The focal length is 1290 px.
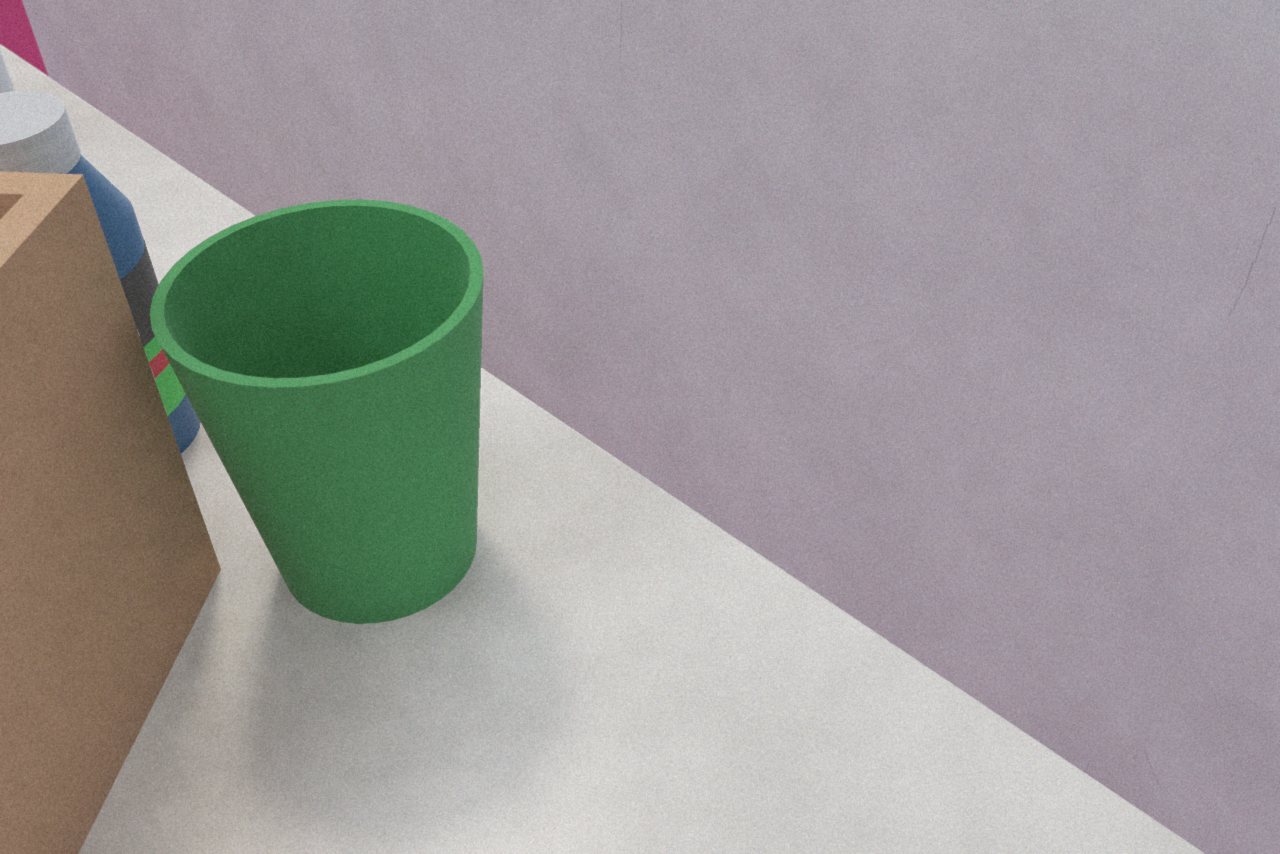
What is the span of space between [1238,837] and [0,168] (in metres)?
0.57

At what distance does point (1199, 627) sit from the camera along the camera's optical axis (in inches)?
21.46

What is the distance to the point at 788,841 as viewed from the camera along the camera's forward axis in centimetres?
28.1

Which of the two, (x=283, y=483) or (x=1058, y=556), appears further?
(x=1058, y=556)

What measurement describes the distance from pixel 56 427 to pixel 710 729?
0.520ft

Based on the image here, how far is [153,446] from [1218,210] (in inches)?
14.00

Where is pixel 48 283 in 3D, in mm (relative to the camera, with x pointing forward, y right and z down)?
(259, -119, -29)

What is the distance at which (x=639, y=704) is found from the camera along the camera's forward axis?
31.0 centimetres

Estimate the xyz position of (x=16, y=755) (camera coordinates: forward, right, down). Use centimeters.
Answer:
(25.8, -12.5, 6.6)

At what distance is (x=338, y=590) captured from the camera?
12.63 inches

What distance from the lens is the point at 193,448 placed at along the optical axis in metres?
0.39

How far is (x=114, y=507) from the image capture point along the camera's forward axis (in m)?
0.29

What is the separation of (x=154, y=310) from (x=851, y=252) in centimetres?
36.7

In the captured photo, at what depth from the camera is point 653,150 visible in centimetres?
65.6

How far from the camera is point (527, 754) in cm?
30.0

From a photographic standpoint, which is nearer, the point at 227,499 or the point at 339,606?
the point at 339,606

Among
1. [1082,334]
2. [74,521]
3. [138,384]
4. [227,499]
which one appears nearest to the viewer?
[74,521]
